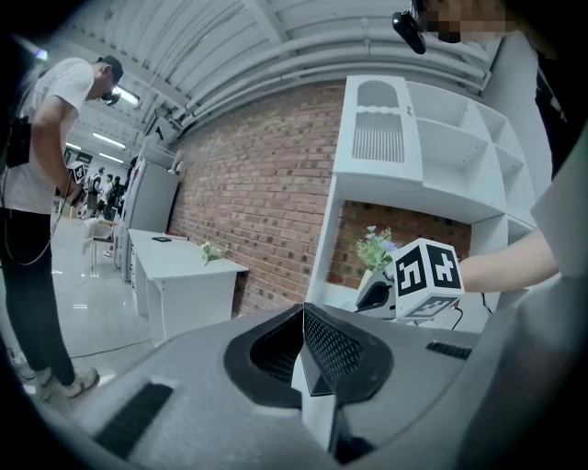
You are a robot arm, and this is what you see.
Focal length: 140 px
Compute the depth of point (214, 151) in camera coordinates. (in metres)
1.297 metres
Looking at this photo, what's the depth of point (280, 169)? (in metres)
0.909 metres
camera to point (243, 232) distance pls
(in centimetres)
95.9 centimetres
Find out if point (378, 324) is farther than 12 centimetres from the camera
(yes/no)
no
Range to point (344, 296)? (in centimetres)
60.5 centimetres
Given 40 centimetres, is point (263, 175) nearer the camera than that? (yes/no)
no
